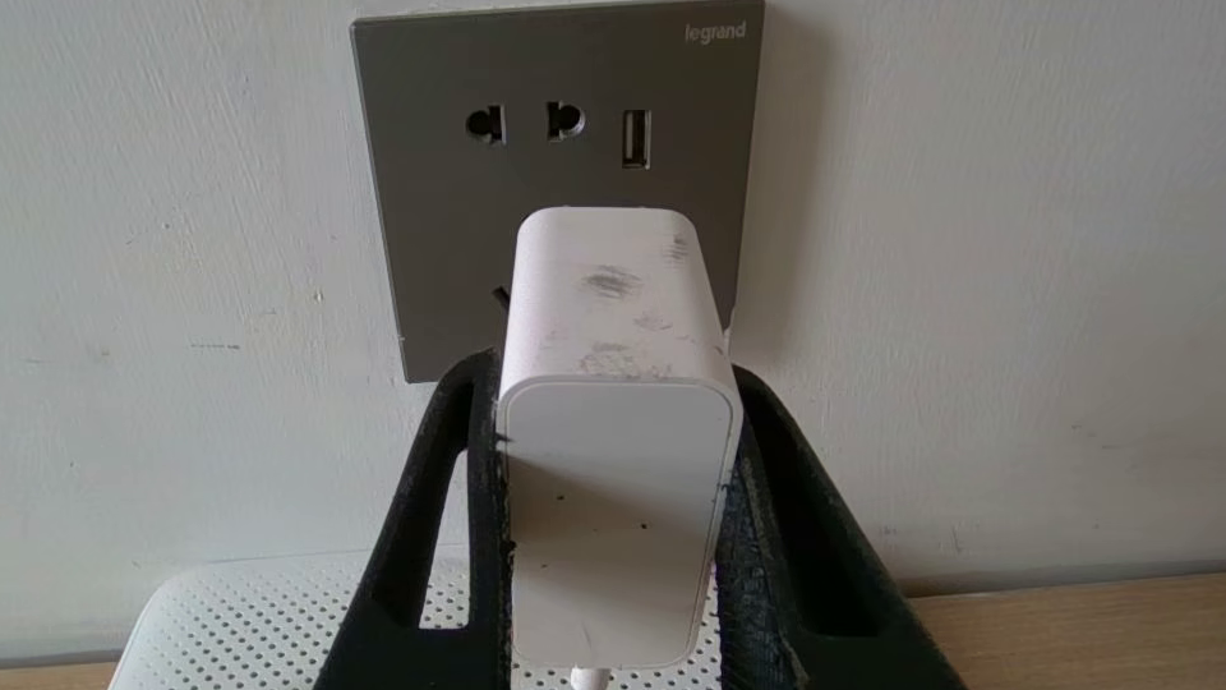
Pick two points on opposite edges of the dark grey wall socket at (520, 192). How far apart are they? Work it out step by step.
Physical size ≈ 8.1 cm
Endpoints: (378, 201), (746, 178)
Apparent size = √((746 - 378)² + (201 - 178)²) = 369 px
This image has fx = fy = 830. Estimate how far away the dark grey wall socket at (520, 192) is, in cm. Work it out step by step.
Depth = focal length · physical size / apparent size = 830 · 8.1 / 369 = 18.2 cm
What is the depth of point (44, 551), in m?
0.249
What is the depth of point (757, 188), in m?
0.194
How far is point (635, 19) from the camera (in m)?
0.161
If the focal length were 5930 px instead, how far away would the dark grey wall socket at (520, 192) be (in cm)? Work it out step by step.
Depth = focal length · physical size / apparent size = 5930 · 8.1 / 369 = 130.2 cm
